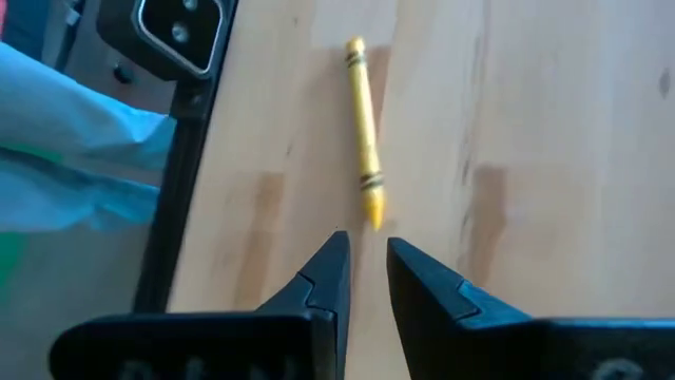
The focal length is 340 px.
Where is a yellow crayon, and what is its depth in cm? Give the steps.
Position in the image: (357, 68)
Opposite edges: (355, 37), (377, 229)
Span in the image = sqrt((377 - 355)**2 + (229 - 37)**2) = 193 px
True span ~ 9.6 cm
Depth = focal length * true span / span in the image = 340 * 9.6 / 193 = 16.9 cm
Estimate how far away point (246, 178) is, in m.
0.17
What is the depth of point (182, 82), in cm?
17.9
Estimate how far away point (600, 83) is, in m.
0.14
